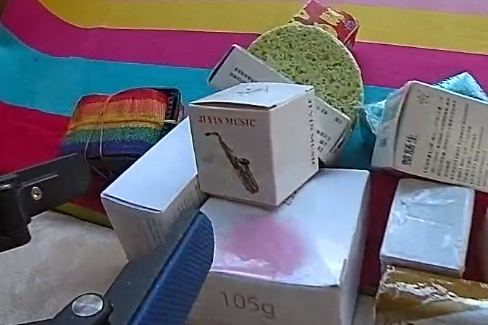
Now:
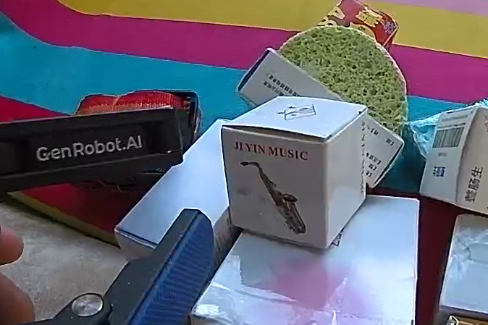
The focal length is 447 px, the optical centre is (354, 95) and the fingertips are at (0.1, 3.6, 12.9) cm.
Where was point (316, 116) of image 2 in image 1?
[267, 93]
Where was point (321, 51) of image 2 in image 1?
[285, 47]
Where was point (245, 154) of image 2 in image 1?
[208, 126]
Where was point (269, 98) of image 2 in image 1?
[233, 85]
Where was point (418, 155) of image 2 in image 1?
[371, 133]
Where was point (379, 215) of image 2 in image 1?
[331, 183]
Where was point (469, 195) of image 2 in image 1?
[405, 159]
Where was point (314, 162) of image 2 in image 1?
[261, 128]
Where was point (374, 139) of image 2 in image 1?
[323, 118]
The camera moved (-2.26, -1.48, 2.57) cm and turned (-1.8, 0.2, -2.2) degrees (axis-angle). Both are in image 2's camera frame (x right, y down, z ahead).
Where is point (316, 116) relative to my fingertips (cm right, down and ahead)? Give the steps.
In image 1: (267, 93)
Lens distortion: small
With the camera's turn undone = (267, 93) rotated by (1.8, -0.2, 2.2) degrees = (266, 76)
Parallax in x = 266 - 316 = -50 px
Pixels from centre = 266 - 354 = -88 px
Depth = (focal length * move right - pixels from centre * move ahead) / parallax = (447 * (-2.26) - (-88) * 2.57) / (-50) = (-1010.22 - (-226.16)) / (-50) = -784.06 / (-50) = 15.7 cm
Right of the camera = (x - centre x) * depth / focal length = (316 - 354) * 15.7 / 447 = -1.3 cm
Down from the camera = (y - centre y) * depth / focal length = (116 - 95) * 15.7 / 447 = 0.7 cm
From the fingertips = (right, down, depth) - fingertips = (-1.3, 0.7, 15.7) - (0.1, 3.6, 12.9) = (-1.4, -2.9, 2.8) cm
Between the fingers? no
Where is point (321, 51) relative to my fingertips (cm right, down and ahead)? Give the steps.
In image 1: (285, 47)
Lens distortion: small
With the camera's turn undone = (285, 47) rotated by (1.8, -0.2, 2.2) degrees = (285, 30)
Parallax in x = 285 - 321 = -36 px
Pixels from centre = 285 - 354 = -69 px
Depth = (focal length * move right - pixels from centre * move ahead) / parallax = (447 * (-2.26) - (-69) * 2.57) / (-36) = (-1010.22 - (-177.33)) / (-36) = -832.89 / (-36) = 23.1 cm
Right of the camera = (x - centre x) * depth / focal length = (321 - 354) * 23.1 / 447 = -1.7 cm
Down from the camera = (y - centre y) * depth / focal length = (51 - 95) * 23.1 / 447 = -2.3 cm
From the fingertips = (right, down, depth) - fingertips = (-1.7, -2.3, 23.1) - (0.1, 3.6, 12.9) = (-1.8, -5.9, 10.2) cm
Between the fingers? no
